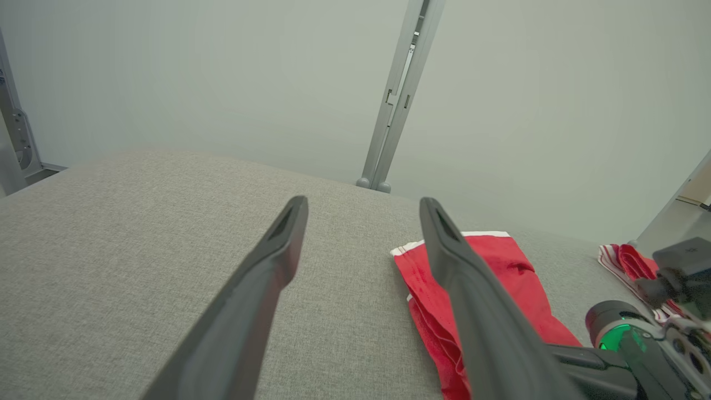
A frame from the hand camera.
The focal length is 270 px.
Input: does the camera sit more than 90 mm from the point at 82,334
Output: yes
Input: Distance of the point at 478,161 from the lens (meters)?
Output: Roughly 0.782 m.
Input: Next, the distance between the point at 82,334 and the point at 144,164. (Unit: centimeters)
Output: Close to 28.0 cm.
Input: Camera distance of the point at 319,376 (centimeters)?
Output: Around 20.0 cm.
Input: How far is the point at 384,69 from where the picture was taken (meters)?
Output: That's 0.670 m.
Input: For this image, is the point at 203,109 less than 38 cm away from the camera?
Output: no
